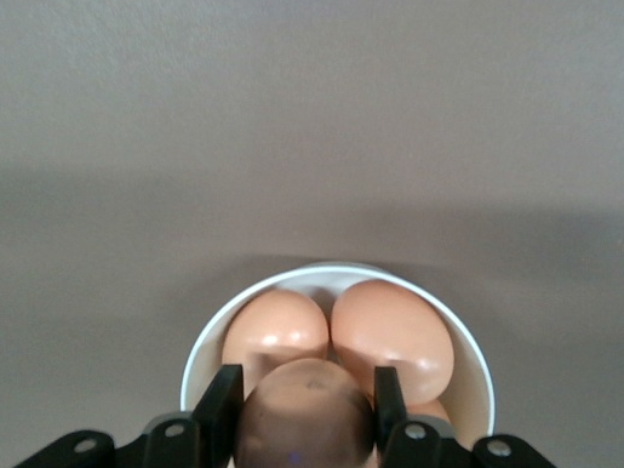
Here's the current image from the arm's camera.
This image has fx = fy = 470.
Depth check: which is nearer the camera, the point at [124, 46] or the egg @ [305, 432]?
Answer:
the egg @ [305, 432]
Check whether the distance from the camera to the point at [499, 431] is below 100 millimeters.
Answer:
no
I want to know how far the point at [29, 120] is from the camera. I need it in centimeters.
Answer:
20.8 centimeters
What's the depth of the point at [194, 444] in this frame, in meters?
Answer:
0.115 meters
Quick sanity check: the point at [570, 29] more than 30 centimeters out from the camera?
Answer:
no
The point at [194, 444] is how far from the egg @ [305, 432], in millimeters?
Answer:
30 millimeters
